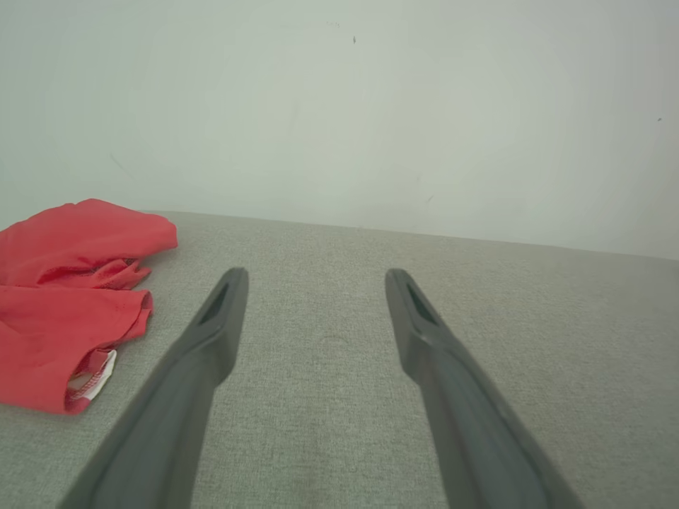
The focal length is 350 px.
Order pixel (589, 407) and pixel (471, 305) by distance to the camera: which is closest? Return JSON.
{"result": "pixel (589, 407)"}
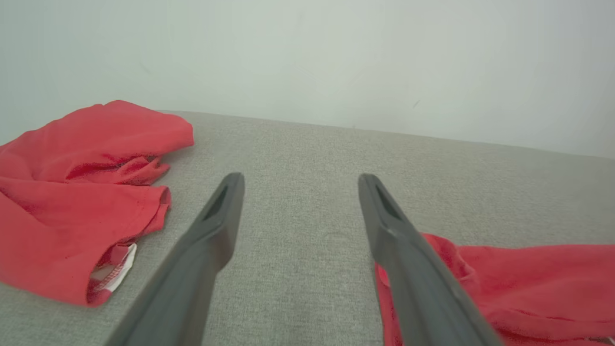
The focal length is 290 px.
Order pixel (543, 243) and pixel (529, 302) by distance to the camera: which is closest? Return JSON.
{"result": "pixel (529, 302)"}
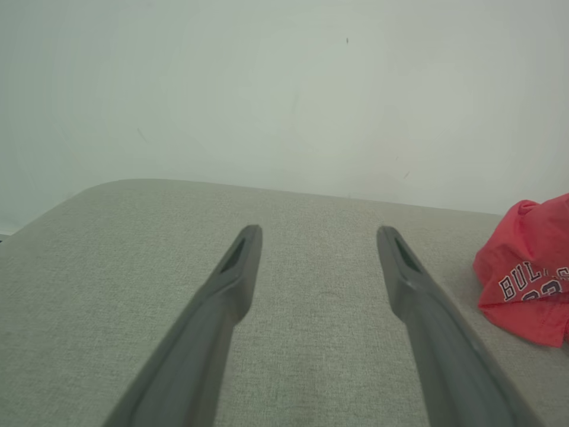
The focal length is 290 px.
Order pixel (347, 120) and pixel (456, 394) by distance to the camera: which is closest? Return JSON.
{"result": "pixel (456, 394)"}
